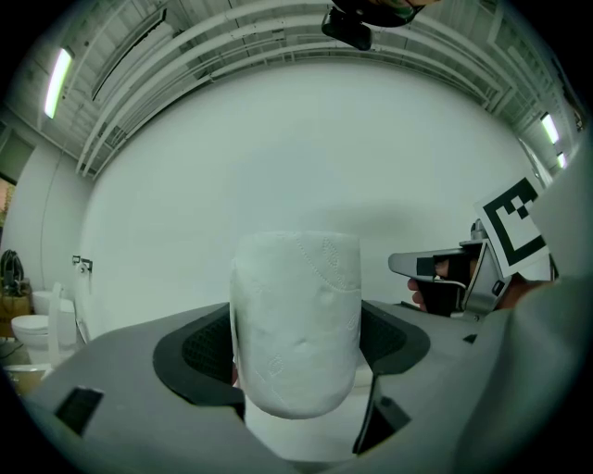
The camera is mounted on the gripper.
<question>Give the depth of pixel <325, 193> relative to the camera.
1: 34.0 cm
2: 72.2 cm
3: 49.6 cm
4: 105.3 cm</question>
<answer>1</answer>
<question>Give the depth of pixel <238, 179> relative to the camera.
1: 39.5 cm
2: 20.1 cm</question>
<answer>1</answer>
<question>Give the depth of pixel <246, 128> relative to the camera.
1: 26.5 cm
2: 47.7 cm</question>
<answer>2</answer>
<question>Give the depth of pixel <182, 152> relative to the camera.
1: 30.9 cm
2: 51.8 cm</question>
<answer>2</answer>
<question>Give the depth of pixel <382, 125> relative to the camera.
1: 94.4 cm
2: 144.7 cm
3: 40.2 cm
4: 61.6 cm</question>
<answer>3</answer>
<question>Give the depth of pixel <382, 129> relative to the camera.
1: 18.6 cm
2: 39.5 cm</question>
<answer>2</answer>
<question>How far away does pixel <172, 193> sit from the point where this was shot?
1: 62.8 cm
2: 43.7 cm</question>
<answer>2</answer>
